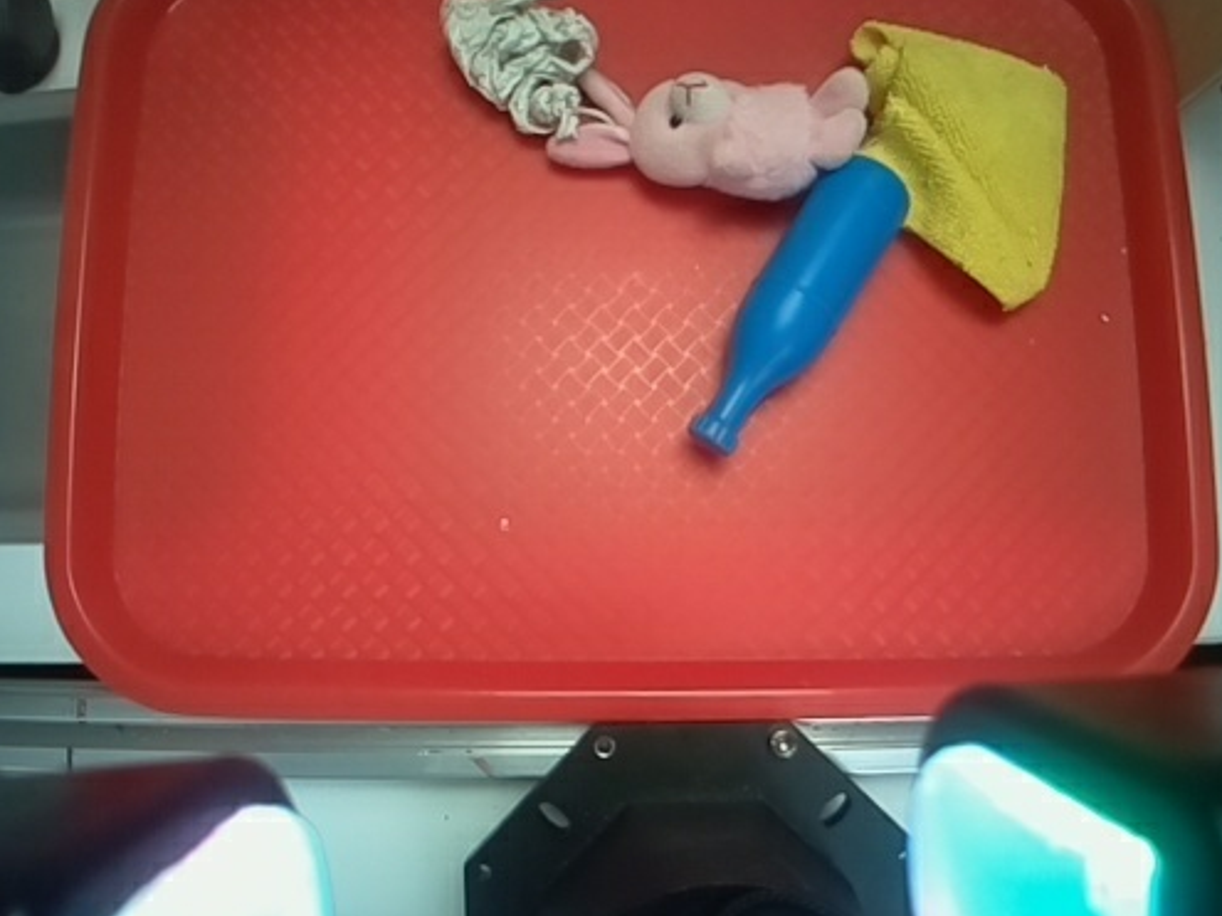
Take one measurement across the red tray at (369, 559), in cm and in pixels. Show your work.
Actual size ≈ 39.7 cm
Opposite edges: (58, 318), (1198, 318)
Size in the image = 1198 - 58 = 1140 px
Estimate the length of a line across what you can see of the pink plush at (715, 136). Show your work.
Actual size ≈ 9.7 cm
Opposite edges: (573, 139), (864, 133)
Size in the image = √((864 - 573)² + (139 - 133)²) = 291 px
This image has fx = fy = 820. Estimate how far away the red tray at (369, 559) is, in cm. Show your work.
Depth = focal length · actual size / size in the image = 820 · 39.7 / 1140 = 28.6 cm
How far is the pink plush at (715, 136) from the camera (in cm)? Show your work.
Depth = focal length · actual size / size in the image = 820 · 9.7 / 291 = 27.3 cm
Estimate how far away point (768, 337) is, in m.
0.26
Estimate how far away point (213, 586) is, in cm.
27.2
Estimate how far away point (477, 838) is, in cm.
27.4
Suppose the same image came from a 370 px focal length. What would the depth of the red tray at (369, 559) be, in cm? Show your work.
Depth = focal length · actual size / size in the image = 370 · 39.7 / 1140 = 12.9 cm
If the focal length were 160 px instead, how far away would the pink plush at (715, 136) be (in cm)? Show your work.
Depth = focal length · actual size / size in the image = 160 · 9.7 / 291 = 5.3 cm
